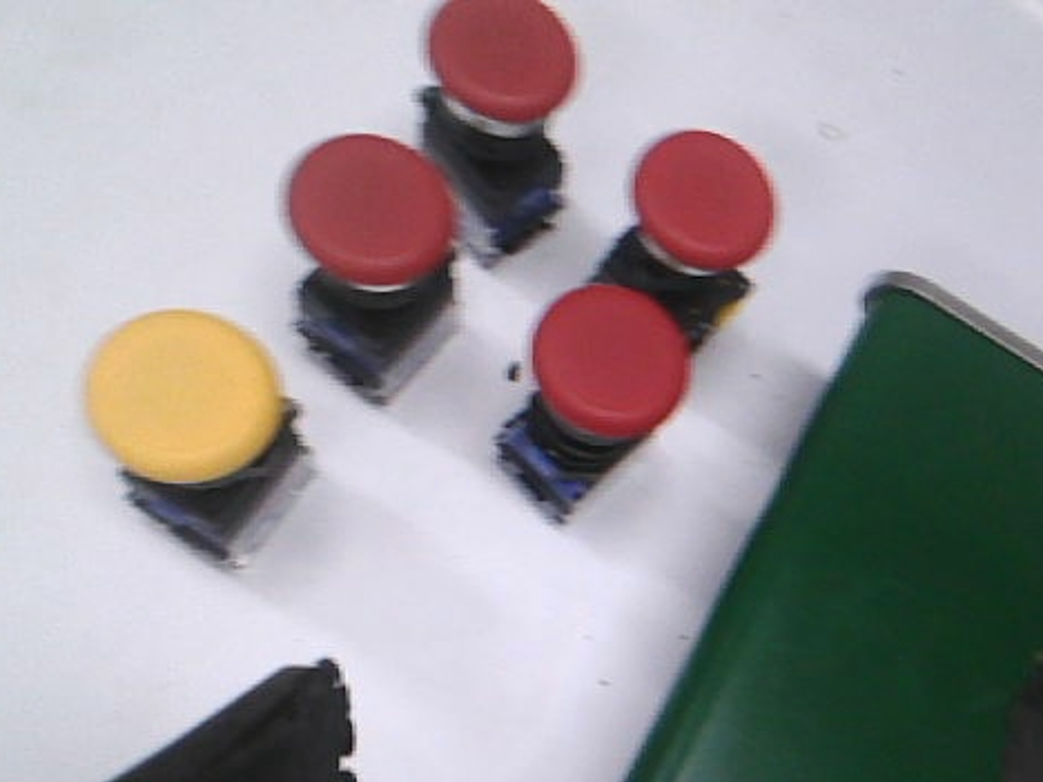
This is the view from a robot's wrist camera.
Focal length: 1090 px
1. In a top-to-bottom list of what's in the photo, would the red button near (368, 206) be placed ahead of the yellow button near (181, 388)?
yes
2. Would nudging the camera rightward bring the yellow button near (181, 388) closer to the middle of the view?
no
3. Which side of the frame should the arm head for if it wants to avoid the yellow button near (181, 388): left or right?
right
